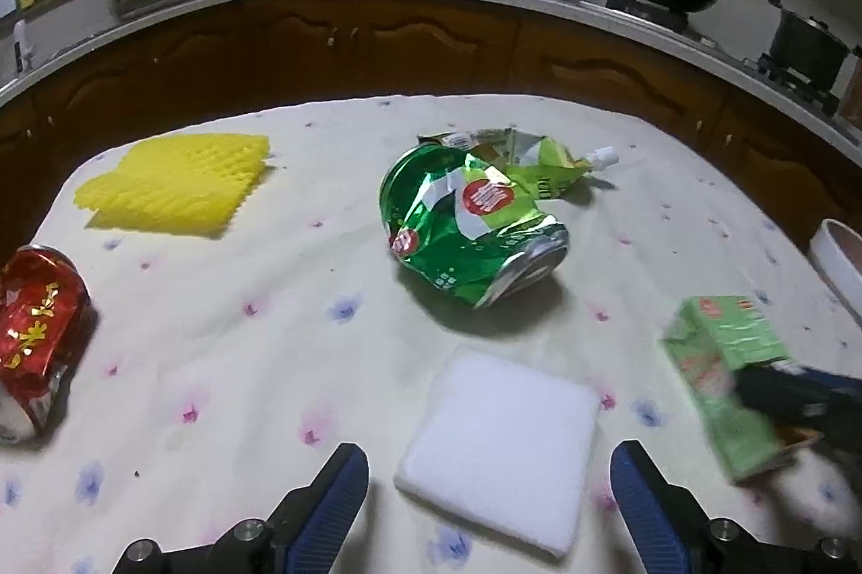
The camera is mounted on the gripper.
[INFO] grip width for the white foam square (centimeters): 5.6
[INFO] the flowered tablecloth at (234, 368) depth (from camera) (centimeters): 14.7
[INFO] the white foam square distance from viewpoint (centimeters): 12.3
[INFO] greater camera distance (the green milk carton, the green spout pouch): green spout pouch
[INFO] distance from camera to the crushed green can (centimeters): 17.7
